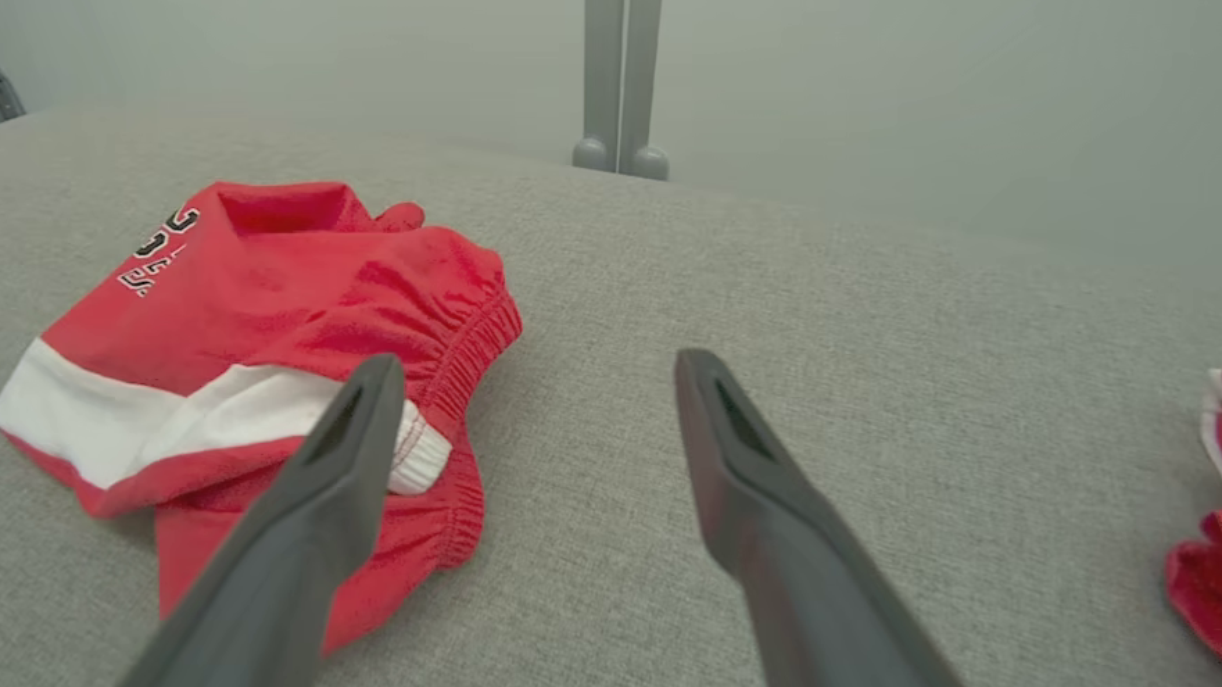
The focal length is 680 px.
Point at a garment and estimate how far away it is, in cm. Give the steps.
Location: (215, 315)
Edge pixels: (157, 528), (477, 247)
Apparent size = sqrt((477 - 157)^2 + (528 - 247)^2) = 426 px
Real size ≈ 13.6 cm
Distance from the camera = focal length * real size / apparent size = 680 * 13.6 / 426 = 21.7 cm
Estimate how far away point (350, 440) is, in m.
0.09
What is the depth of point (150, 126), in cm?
53.1
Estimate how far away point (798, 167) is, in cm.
69.2
